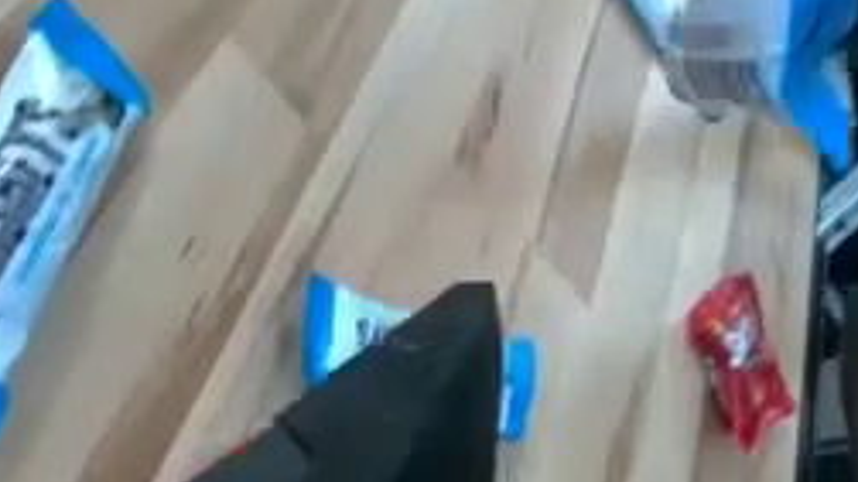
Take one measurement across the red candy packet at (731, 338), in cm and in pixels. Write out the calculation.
Physical size ≈ 6.8 cm
Edge pixels: (714, 288), (762, 431)
Apparent size = √((762 − 714)² + (431 − 288)²) = 151 px
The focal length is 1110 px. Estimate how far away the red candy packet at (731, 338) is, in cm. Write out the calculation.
Depth = focal length × physical size / apparent size = 1110 × 6.8 / 151 = 50.0 cm
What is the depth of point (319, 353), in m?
0.288
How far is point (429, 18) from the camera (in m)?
0.379
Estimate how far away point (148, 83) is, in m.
0.272
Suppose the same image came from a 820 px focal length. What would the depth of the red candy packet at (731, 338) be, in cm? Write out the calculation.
Depth = focal length × physical size / apparent size = 820 × 6.8 / 151 = 36.9 cm
